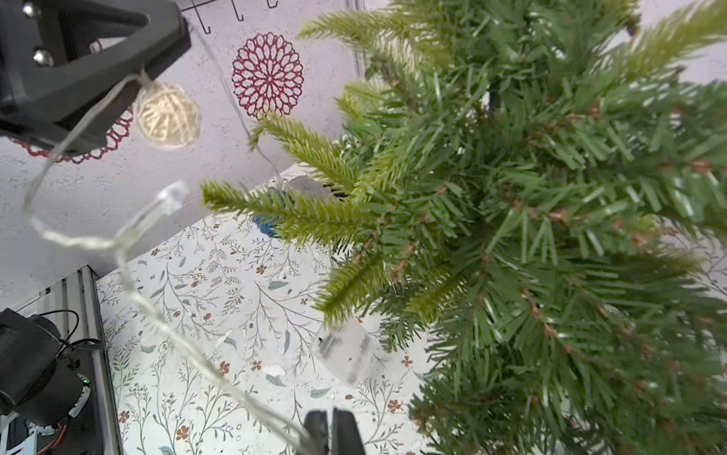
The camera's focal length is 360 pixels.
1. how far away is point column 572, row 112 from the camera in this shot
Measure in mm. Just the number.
153
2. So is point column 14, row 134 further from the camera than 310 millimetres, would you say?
no
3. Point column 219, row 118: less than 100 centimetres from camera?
yes
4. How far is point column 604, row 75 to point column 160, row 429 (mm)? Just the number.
507
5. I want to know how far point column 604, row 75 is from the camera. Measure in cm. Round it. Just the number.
15
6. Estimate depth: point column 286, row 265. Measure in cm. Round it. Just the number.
57
